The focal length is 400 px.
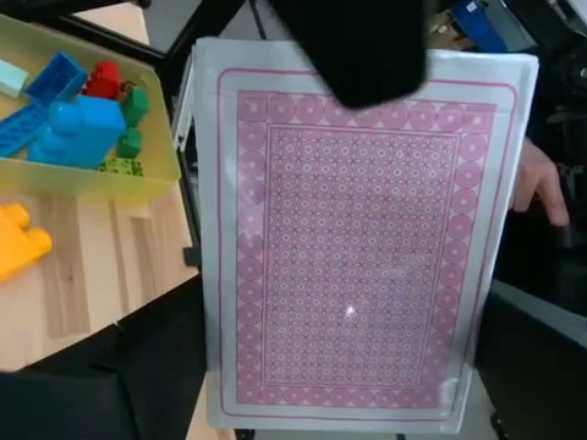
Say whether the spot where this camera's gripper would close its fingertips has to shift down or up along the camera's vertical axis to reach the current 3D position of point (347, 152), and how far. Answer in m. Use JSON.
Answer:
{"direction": "up", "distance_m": 0.034}

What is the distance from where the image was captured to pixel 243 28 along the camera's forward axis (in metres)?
2.743

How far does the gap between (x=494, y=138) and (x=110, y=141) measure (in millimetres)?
386

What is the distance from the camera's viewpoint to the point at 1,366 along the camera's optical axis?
1.127 feet

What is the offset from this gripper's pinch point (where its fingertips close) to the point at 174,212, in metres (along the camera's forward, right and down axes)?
(0.438, -0.176, -0.031)

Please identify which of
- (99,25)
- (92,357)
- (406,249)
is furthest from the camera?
(99,25)

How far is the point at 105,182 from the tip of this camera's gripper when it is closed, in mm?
401

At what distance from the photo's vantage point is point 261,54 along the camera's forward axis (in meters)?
0.077

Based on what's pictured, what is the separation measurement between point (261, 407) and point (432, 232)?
6.0 centimetres

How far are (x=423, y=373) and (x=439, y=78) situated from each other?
6.8 centimetres

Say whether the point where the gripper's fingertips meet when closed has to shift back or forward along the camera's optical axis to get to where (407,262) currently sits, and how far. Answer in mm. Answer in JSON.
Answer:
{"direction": "back", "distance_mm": 21}

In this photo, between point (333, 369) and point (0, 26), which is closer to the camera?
point (333, 369)

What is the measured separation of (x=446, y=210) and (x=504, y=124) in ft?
0.069

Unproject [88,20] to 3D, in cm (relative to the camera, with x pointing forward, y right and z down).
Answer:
(57.4, -29.3, -28.6)

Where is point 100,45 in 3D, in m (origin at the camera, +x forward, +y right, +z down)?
(0.584, -0.280, -0.254)

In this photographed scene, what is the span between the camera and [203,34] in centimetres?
56.5

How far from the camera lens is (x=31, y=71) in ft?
1.595

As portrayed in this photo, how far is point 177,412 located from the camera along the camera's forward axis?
0.261 feet

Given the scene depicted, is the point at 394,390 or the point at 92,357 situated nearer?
the point at 92,357

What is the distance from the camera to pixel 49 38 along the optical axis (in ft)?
1.541

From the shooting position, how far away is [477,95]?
3.07 inches

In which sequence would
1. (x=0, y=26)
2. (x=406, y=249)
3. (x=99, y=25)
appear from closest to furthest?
(x=406, y=249), (x=0, y=26), (x=99, y=25)

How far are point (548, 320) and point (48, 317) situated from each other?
1.407 feet

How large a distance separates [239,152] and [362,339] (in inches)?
2.03

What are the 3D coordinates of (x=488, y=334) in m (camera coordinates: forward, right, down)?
(0.088, 0.044, 0.026)

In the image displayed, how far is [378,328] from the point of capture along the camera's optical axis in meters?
0.092
